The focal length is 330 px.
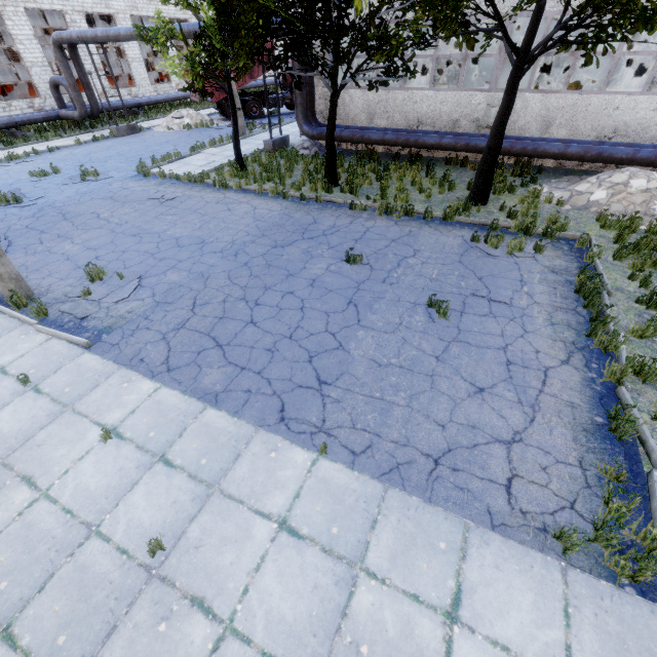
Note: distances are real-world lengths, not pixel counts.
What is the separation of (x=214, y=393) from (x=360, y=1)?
31.8 feet

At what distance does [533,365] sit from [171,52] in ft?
148

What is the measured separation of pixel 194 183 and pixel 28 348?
10.2 meters

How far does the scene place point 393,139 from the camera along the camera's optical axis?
15.0 m

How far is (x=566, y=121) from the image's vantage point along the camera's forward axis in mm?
13797

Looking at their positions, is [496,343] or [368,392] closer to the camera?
[368,392]

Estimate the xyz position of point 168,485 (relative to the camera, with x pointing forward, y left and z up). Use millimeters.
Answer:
(4316, 2098, -2057)

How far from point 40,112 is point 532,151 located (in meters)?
31.5

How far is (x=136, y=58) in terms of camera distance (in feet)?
102

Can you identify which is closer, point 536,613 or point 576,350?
point 536,613

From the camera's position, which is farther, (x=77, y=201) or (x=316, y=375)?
(x=77, y=201)

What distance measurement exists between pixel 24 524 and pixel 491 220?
11.8m

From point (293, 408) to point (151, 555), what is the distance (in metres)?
2.45

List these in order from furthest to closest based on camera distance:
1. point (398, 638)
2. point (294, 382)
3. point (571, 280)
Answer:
point (571, 280), point (294, 382), point (398, 638)

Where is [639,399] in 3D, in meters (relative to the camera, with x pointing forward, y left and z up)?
(5.19, -4.90, -1.13)

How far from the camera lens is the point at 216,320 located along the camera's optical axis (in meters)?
6.92

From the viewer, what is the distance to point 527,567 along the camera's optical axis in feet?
11.7

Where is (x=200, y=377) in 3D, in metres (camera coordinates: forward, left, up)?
(5.73, 2.23, -0.85)

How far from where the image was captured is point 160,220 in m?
11.1

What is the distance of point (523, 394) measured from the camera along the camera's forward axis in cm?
531

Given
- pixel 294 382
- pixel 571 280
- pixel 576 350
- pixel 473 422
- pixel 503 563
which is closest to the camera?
pixel 503 563

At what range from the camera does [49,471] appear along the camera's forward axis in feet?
14.7

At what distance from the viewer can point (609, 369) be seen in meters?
5.51
